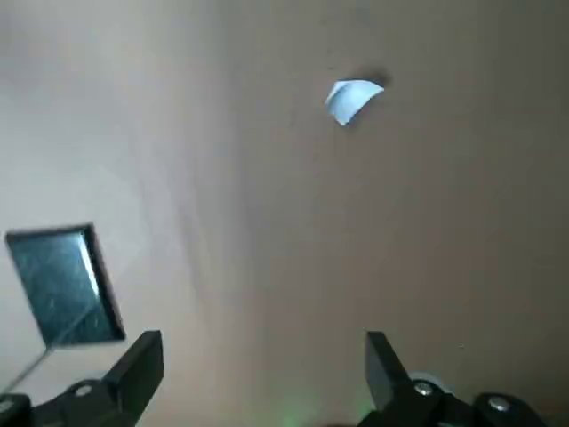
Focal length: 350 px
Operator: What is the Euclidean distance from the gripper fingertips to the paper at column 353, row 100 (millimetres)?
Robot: Around 372 mm, I'd say.
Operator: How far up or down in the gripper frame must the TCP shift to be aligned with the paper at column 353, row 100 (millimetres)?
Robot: Move the gripper 170 mm up.
